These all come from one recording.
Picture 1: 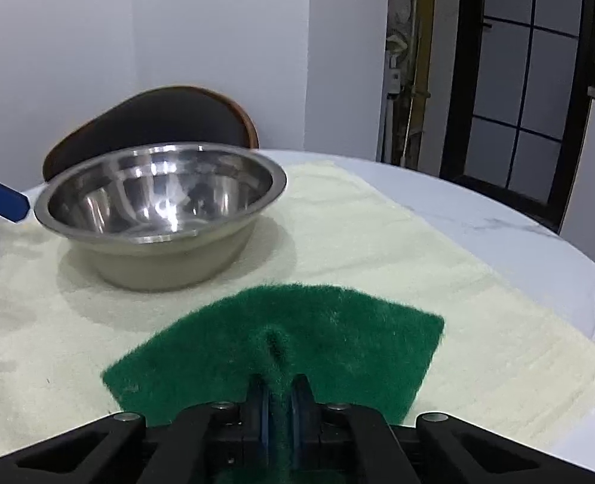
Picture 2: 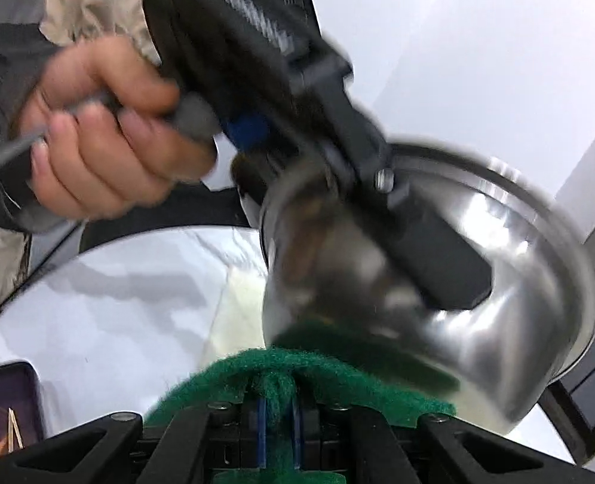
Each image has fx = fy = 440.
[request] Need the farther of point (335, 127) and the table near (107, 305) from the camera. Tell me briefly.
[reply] The table near (107, 305) is farther.
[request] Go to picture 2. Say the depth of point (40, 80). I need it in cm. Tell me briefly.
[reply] Maybe 16.7 centimetres.
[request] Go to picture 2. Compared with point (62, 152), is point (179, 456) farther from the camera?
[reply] no
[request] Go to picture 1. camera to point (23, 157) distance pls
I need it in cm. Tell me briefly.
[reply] Approximately 67.8 centimetres.
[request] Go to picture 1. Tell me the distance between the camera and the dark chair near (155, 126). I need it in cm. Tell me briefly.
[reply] The depth is 66.6 centimetres.
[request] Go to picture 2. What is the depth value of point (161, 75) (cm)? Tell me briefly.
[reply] Roughly 17.0 centimetres from the viewpoint.
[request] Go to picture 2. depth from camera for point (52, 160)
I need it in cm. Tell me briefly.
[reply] That's 16.6 centimetres.
